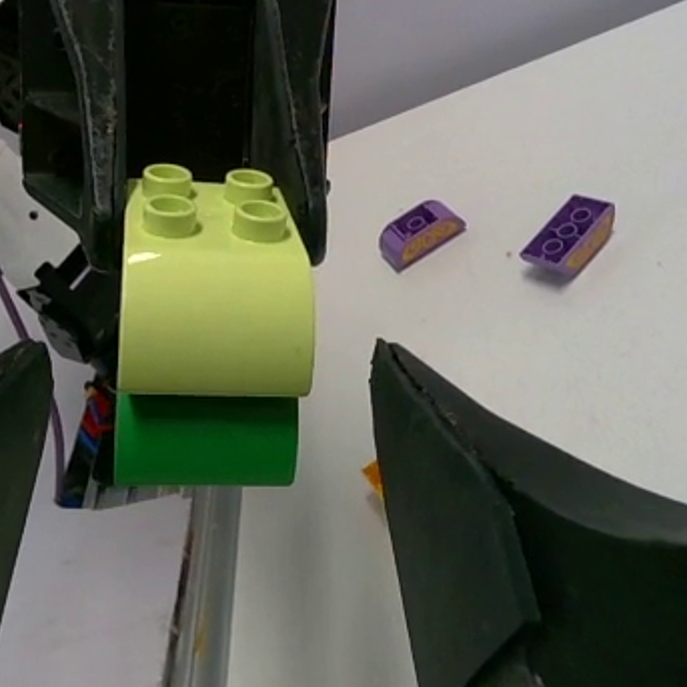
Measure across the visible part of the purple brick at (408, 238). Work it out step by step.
True size ≈ 6.4 cm
Edges: (382, 256), (452, 210)
Size in the image = √((452 − 382)² + (256 − 210)²) = 84 px
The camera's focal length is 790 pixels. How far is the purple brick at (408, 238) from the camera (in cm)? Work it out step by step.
Depth = focal length × true size ÷ size in the image = 790 × 6.4 ÷ 84 = 60.2 cm
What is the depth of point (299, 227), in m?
0.152
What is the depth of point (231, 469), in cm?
13.3
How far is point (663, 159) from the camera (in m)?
0.565
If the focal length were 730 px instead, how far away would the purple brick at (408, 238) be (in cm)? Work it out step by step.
Depth = focal length × true size ÷ size in the image = 730 × 6.4 ÷ 84 = 55.6 cm
